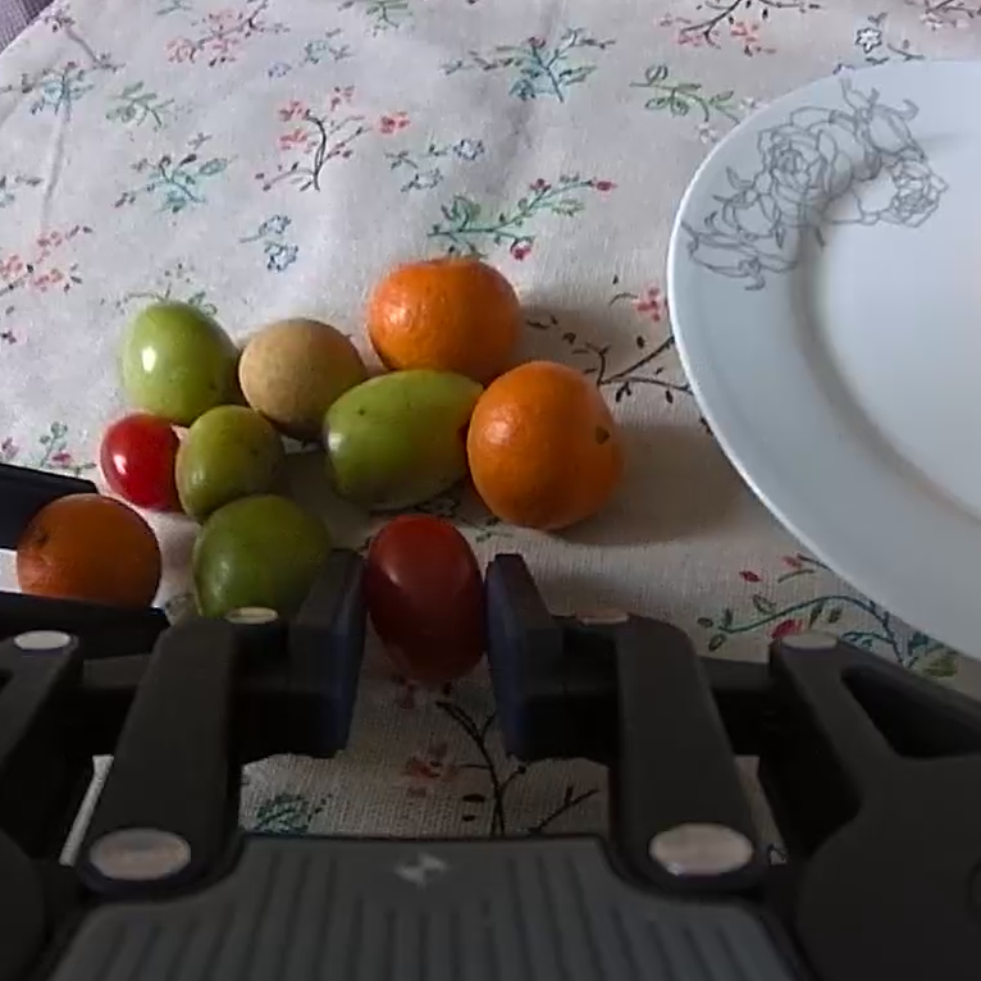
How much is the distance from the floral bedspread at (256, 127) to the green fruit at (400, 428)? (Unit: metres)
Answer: The distance of the floral bedspread at (256, 127) from the green fruit at (400, 428) is about 0.17 m.
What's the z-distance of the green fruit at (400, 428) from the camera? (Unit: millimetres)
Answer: The camera is separated from the green fruit at (400, 428) by 190 mm.
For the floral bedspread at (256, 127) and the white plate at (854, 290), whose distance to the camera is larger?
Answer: As for the floral bedspread at (256, 127) and the white plate at (854, 290), the farther away is the floral bedspread.
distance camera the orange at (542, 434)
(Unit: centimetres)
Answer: Seen from the camera, the orange at (542, 434) lies at a depth of 18 cm.
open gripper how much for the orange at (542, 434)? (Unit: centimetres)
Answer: For the orange at (542, 434), the width is 3 cm.
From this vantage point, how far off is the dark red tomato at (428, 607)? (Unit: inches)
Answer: The dark red tomato at (428, 607) sits 5 in from the camera.
